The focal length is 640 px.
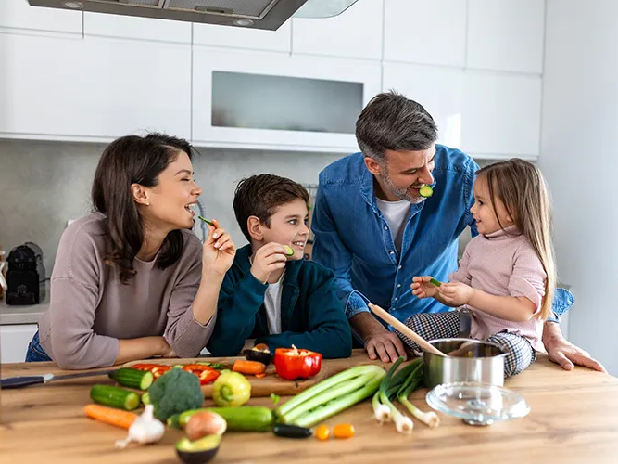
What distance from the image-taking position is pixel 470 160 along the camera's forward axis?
85.6 inches

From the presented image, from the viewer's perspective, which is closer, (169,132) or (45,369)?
(45,369)

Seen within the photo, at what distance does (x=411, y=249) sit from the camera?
86.4 inches

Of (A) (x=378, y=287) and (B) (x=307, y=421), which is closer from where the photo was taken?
(B) (x=307, y=421)

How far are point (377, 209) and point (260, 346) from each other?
2.67 feet

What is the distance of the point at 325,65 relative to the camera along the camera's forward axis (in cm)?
333

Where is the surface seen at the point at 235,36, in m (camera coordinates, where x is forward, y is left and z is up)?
(3.20, 0.36, 0.97)

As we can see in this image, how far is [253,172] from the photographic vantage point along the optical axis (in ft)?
12.0

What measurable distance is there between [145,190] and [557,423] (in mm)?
1132

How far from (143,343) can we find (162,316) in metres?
0.15

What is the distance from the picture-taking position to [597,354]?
3344 mm

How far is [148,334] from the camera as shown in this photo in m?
1.75

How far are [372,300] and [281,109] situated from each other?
1354 mm

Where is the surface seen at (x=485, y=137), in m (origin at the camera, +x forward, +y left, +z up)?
(3.65, -1.00, 0.54)

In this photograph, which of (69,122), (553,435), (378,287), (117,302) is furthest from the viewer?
(69,122)

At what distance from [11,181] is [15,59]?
69 centimetres

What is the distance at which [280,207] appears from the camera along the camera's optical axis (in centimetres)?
190

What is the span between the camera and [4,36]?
9.63 ft

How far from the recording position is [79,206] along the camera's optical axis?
3.45m

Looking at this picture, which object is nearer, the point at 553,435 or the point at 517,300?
the point at 553,435

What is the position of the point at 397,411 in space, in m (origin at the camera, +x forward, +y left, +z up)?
(1.16, -0.16, -0.32)

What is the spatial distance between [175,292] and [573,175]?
261 centimetres

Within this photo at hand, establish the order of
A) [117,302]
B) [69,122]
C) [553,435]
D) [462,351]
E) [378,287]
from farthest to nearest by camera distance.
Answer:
[69,122] → [378,287] → [117,302] → [462,351] → [553,435]
